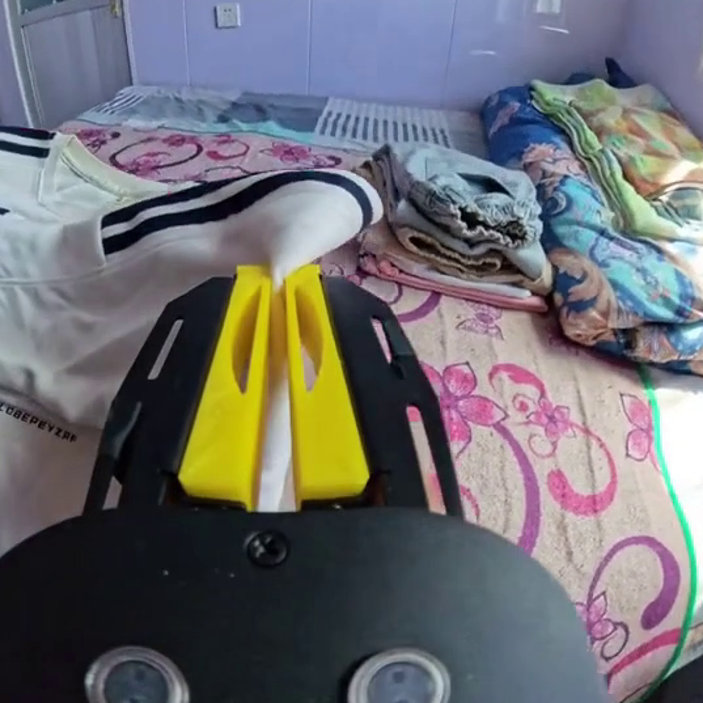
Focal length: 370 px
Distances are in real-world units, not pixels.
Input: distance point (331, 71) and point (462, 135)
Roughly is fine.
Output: 0.53 m.
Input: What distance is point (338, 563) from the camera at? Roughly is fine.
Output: 0.05 m.
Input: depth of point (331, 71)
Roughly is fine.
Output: 1.06 m.
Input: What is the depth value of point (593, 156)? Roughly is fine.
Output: 0.59 m.
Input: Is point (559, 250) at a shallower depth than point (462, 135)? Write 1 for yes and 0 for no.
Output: 1
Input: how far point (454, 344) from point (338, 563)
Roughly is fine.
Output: 0.42 m.
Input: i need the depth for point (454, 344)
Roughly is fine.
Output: 0.45 m.
